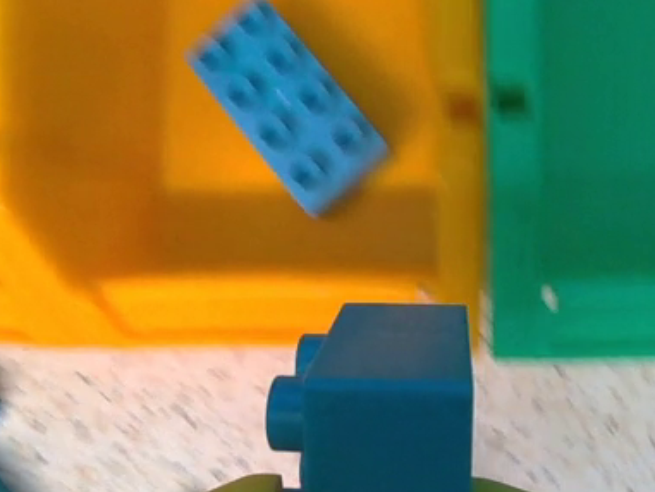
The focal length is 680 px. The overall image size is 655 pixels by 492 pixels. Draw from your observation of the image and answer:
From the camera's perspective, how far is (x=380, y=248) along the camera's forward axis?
0.22 m

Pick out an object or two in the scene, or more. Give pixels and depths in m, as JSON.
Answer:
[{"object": "blue brick", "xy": [385, 479], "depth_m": 0.075}]

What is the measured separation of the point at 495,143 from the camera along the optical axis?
5.30 inches

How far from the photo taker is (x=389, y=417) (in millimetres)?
73

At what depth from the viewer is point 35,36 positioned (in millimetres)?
178

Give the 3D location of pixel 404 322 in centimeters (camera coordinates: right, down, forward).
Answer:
(1.1, 1.1, 9.6)

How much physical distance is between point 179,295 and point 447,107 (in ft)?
0.30

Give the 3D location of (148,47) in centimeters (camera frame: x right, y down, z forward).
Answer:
(-5.9, -6.6, 22.7)

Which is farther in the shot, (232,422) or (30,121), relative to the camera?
(232,422)

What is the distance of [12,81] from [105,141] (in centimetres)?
3.8

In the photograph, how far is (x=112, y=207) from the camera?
0.672 feet

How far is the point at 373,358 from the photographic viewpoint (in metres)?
0.08

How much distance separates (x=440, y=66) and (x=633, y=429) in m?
0.13

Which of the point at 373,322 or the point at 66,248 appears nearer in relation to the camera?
the point at 373,322

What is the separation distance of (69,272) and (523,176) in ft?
0.40

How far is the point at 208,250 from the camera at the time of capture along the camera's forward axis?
230 millimetres

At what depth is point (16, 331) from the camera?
0.22 m

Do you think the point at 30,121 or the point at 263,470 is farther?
the point at 263,470
